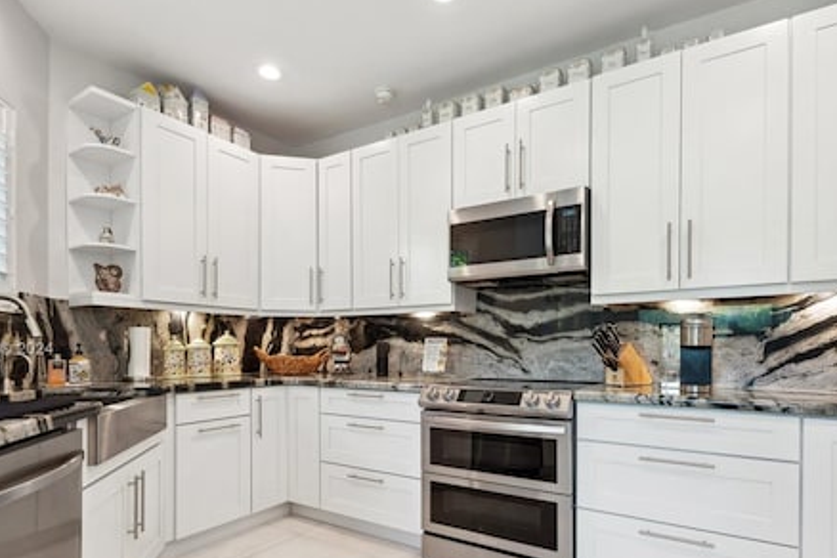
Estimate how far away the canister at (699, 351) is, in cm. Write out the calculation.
Endpoints: (697, 314), (695, 395)
Real size: about 38.0 cm
Size in pixels = sqrt((697 - 695)^2 + (395 - 314)^2) = 81 px
Focal length: about 490 px
Depth = focal length * real size / size in pixels = 490 * 38.0 / 81 = 229.9 cm
